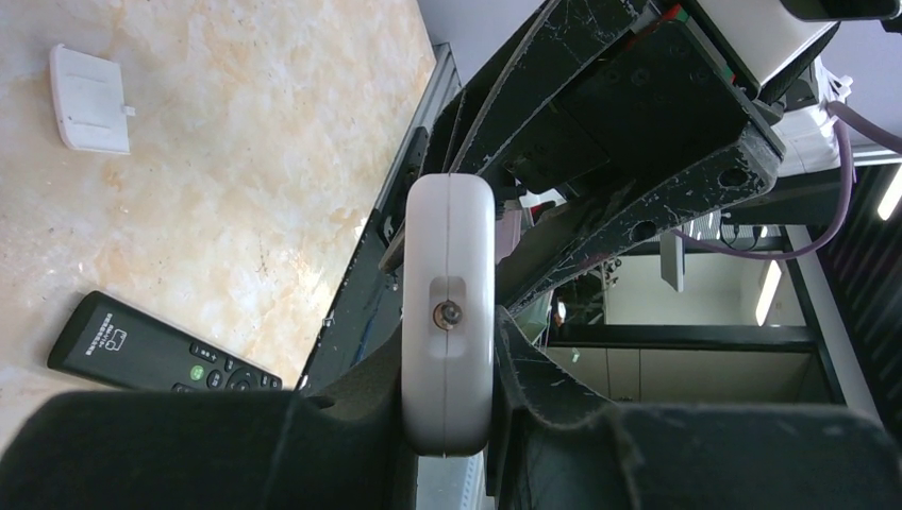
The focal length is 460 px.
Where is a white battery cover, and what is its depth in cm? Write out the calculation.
Pixel: (90, 99)
Endpoints: (88, 54), (99, 152)
Size in pixels = √((99 − 88)² + (152 − 54)²) = 99 px
True size ≈ 4.9 cm
Distance from the camera = focal length × true size / size in pixels = 460 × 4.9 / 99 = 22.8 cm
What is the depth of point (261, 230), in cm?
34.8
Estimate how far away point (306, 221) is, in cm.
40.1
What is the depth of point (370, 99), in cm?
51.4
